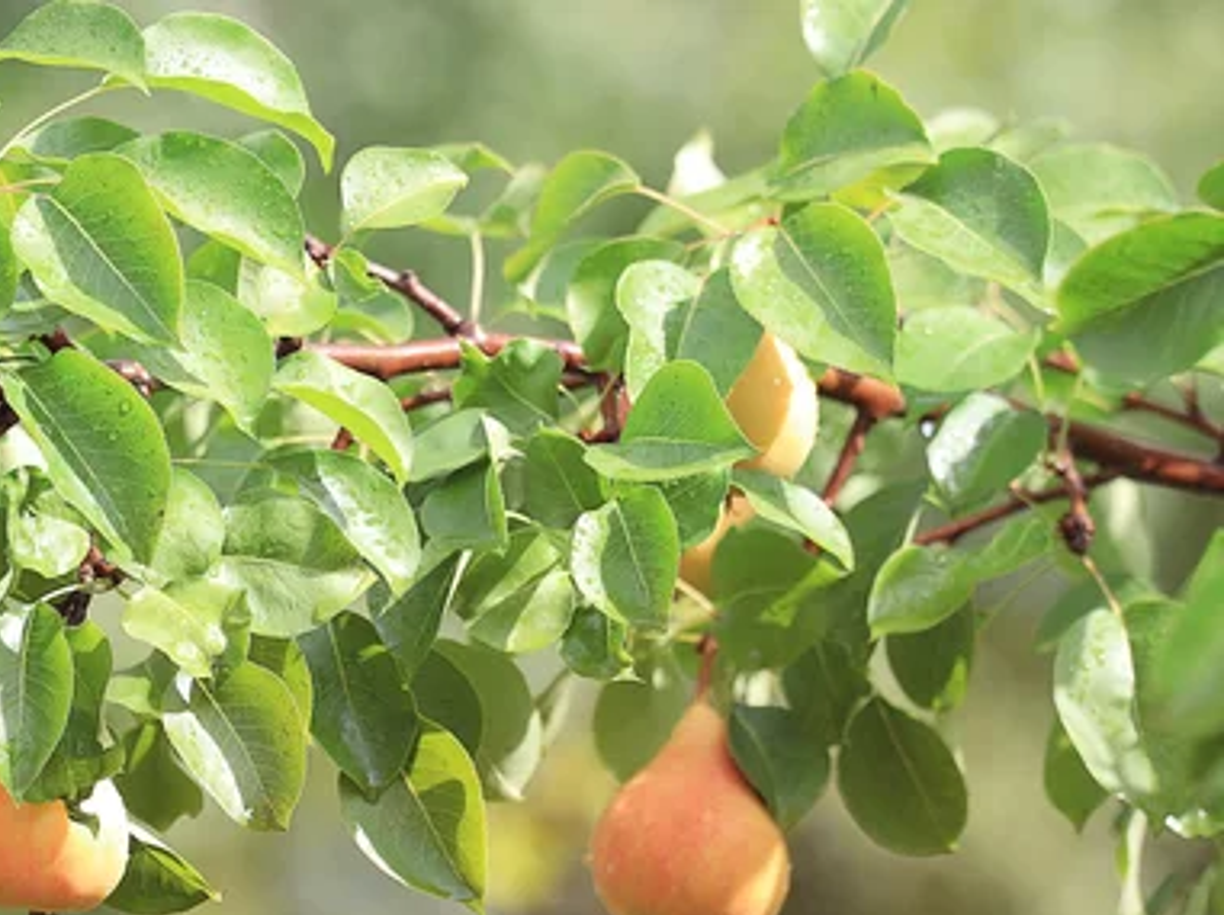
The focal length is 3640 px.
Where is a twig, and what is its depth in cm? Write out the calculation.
Location: (1007, 508)
Edge pixels: (917, 540), (1113, 473)
Span in the image = sqrt((1113 - 917)**2 + (540 - 473)**2) = 207 px
Real span ~ 7.7 cm
Depth = focal length * real span / span in the image = 3640 * 7.7 / 207 = 135.4 cm
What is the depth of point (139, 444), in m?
1.103
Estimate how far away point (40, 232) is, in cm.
110.8
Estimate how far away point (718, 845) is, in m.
1.352
